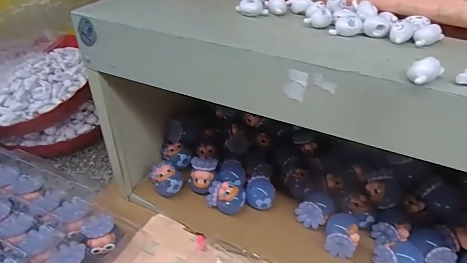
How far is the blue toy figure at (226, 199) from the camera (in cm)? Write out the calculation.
Opposite edges: (206, 197), (245, 197)
Real size ~ 5.6 cm
Size in pixels = 245 - 206 = 39 px
Focal length ~ 340 px
Depth = focal length * real size / size in pixels = 340 * 5.6 / 39 = 48.8 cm
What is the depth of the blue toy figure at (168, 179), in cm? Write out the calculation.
Opposite edges: (159, 163), (175, 194)
Real size ~ 5.1 cm
Size in pixels = sqrt((175 - 159)**2 + (194 - 163)**2) = 35 px
Depth = focal length * real size / size in pixels = 340 * 5.1 / 35 = 49.5 cm
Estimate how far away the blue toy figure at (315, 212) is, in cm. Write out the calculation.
Opposite edges: (328, 194), (302, 224)
Real size ~ 5.5 cm
Size in pixels = sqrt((328 - 302)**2 + (224 - 194)**2) = 40 px
Depth = focal length * real size / size in pixels = 340 * 5.5 / 40 = 46.8 cm
